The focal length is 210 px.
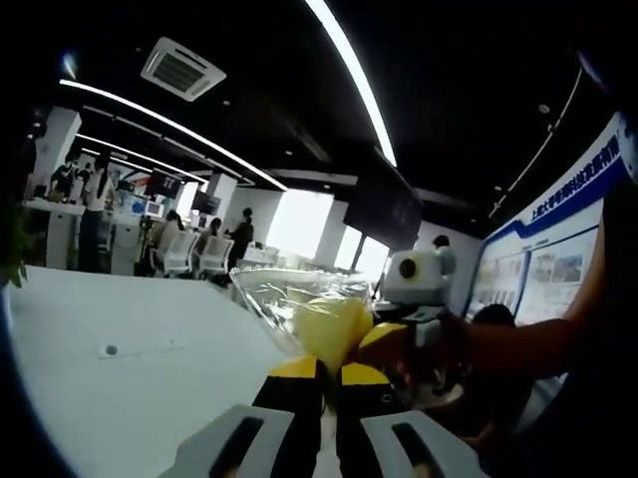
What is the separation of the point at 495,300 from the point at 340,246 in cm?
336.6

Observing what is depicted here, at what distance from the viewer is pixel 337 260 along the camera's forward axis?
4.66 metres

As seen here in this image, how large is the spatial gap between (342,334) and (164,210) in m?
3.41

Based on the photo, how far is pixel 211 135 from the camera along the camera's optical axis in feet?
10.67

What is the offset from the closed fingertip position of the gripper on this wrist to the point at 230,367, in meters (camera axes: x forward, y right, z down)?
(0.358, -0.274, 0.258)

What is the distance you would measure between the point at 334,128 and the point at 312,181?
7.442 feet

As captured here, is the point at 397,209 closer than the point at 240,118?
Yes

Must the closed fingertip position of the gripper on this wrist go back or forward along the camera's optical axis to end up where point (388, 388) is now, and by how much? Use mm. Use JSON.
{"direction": "back", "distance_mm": 50}

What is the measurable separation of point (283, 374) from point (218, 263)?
311.4 centimetres

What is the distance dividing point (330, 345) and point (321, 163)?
4179 mm

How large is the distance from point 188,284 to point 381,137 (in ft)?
6.75

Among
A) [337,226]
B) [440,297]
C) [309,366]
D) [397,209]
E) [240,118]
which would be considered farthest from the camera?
[337,226]

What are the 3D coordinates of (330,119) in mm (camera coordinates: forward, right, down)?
(2421, 5, -1861)

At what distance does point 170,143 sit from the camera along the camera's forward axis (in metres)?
3.63

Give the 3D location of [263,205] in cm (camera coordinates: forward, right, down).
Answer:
(543.6, -180.8, -140.8)

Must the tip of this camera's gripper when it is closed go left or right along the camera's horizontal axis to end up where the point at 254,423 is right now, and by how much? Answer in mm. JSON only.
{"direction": "left", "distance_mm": 22}

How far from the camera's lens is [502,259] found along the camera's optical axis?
7.116 ft

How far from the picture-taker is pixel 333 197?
16.324ft

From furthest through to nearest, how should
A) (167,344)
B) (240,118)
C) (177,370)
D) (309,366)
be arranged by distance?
1. (240,118)
2. (167,344)
3. (177,370)
4. (309,366)

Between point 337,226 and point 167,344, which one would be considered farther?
point 337,226

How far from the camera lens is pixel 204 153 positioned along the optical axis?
13.670 feet

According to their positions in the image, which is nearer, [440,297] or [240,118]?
[440,297]

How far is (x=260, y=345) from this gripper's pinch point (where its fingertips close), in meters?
0.66

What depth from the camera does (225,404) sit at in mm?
341

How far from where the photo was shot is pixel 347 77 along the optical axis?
1553 millimetres

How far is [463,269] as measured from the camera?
329.6cm

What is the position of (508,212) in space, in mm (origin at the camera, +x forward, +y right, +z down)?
(2161, 2566, -643)
